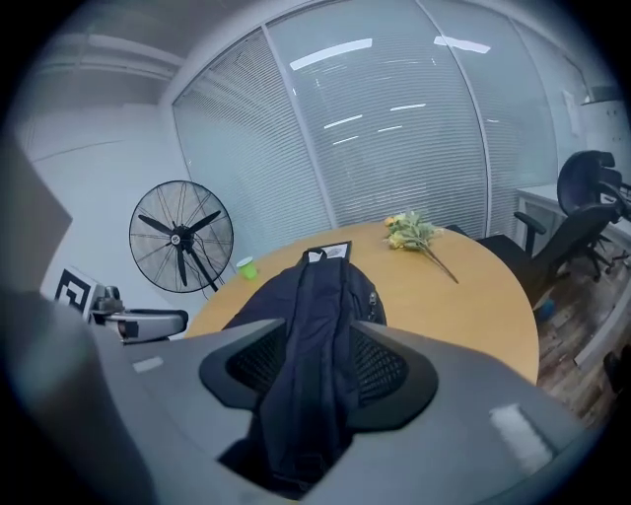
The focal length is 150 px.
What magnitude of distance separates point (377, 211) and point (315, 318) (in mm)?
771

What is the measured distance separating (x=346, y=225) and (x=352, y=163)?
1.217 feet

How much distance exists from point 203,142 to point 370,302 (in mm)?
1491

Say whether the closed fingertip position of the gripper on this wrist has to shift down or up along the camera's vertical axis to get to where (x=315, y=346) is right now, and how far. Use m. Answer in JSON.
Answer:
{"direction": "down", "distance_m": 0.090}

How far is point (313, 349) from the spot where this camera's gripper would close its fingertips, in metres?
0.129

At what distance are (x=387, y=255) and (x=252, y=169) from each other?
3.189 ft

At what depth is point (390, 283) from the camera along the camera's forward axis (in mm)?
327

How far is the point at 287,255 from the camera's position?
0.701 meters

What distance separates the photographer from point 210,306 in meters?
0.481

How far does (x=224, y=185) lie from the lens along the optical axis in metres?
0.978

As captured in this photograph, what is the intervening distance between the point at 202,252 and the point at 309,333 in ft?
3.694

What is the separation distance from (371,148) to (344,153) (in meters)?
0.150

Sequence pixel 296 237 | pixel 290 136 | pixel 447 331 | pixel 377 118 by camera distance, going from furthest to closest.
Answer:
pixel 296 237 > pixel 290 136 > pixel 377 118 > pixel 447 331

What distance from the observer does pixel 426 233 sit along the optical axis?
0.378m

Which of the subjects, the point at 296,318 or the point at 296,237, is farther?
the point at 296,237

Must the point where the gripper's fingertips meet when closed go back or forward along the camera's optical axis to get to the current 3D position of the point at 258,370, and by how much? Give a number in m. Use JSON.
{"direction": "back", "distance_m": 0.032}

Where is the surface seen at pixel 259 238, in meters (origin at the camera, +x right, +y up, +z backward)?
(-0.447, 0.092, -1.103)

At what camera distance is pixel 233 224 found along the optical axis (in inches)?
43.42

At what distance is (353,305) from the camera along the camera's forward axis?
0.225 metres

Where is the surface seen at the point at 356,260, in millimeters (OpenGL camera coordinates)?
(126, -35, -474)

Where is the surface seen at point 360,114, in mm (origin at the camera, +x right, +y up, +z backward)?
(230, 731, -624)

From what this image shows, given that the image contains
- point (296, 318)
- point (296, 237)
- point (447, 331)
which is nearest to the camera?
point (447, 331)

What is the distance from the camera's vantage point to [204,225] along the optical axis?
86.4cm

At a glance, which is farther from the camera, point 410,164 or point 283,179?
point 283,179

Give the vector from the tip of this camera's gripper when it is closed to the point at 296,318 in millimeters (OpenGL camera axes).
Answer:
(-34, -77, -162)

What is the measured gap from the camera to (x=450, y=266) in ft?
0.955

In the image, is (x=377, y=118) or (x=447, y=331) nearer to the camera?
(x=447, y=331)
